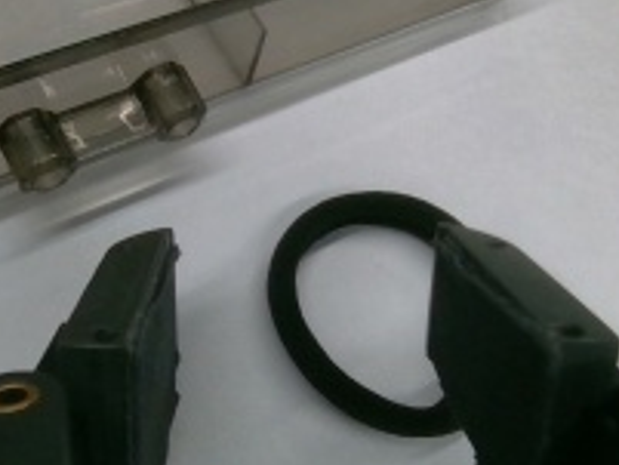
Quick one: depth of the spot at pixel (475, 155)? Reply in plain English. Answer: The estimated depth of the spot at pixel (475, 155) from the camera is 6.0 in.
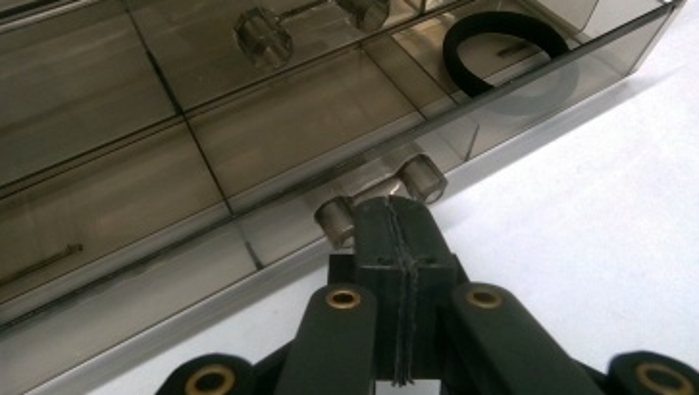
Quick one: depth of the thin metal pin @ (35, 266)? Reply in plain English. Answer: The estimated depth of the thin metal pin @ (35, 266) from the camera is 4.8 in.
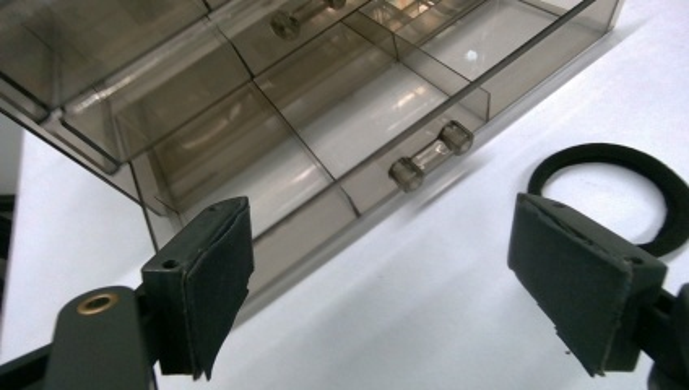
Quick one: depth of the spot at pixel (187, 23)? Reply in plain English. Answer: The estimated depth of the spot at pixel (187, 23) from the camera is 5.4 in.
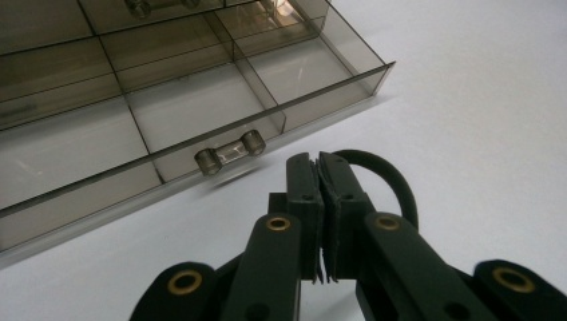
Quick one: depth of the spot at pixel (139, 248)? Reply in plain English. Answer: The estimated depth of the spot at pixel (139, 248) from the camera is 5.3 in.
